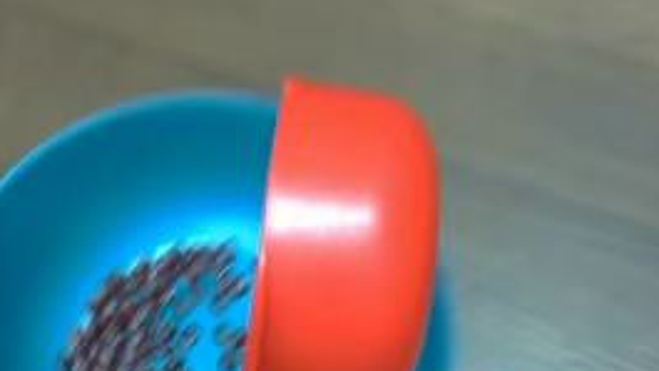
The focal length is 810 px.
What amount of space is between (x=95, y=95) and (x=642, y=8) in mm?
275

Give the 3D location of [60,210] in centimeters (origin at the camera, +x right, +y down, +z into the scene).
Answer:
(-9.9, 0.9, 28.9)

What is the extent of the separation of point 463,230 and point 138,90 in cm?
17.4

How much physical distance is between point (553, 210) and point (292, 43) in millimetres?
151

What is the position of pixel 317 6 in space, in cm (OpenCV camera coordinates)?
(-0.7, -9.1, 42.1)

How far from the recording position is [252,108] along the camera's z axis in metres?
0.280

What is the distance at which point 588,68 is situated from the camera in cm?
40.1

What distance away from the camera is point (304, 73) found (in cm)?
40.4

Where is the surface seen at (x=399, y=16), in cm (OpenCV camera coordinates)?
(3.4, -8.5, 41.7)

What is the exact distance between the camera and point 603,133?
38.6 cm

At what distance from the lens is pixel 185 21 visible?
42.0cm

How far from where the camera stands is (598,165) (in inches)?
14.92

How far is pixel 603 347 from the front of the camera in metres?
0.343

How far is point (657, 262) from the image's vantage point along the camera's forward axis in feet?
1.176

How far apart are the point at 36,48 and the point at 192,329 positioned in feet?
0.642

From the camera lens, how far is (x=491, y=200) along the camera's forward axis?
37.3 cm
